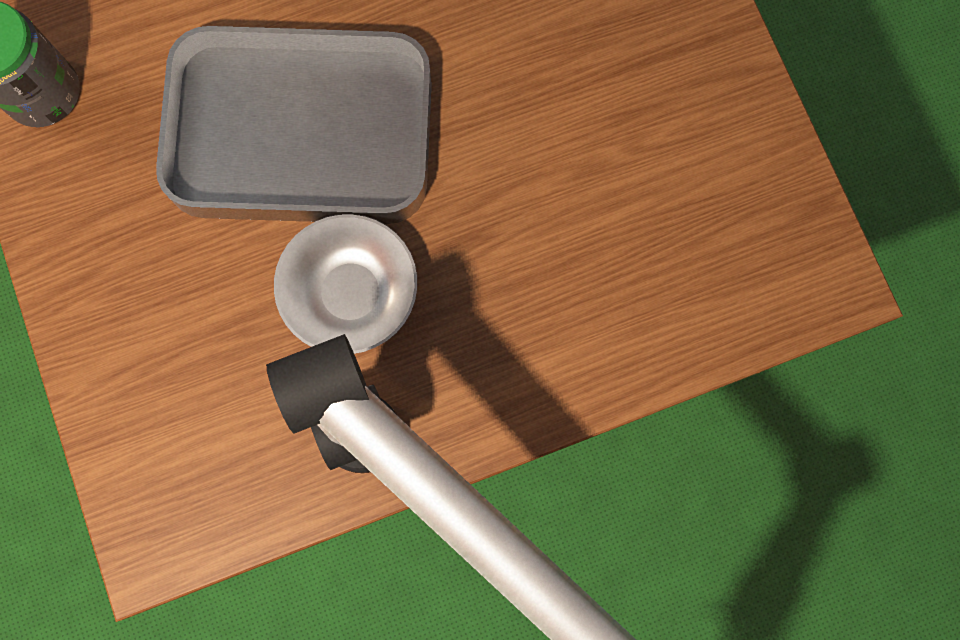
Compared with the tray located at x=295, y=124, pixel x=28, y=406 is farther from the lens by sixty-three centimetres.
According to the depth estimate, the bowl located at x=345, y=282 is one hundred nine centimetres from the camera.
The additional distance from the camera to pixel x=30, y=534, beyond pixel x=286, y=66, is fifty-eight centimetres.
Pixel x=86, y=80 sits one hundred fourteen centimetres from the camera.
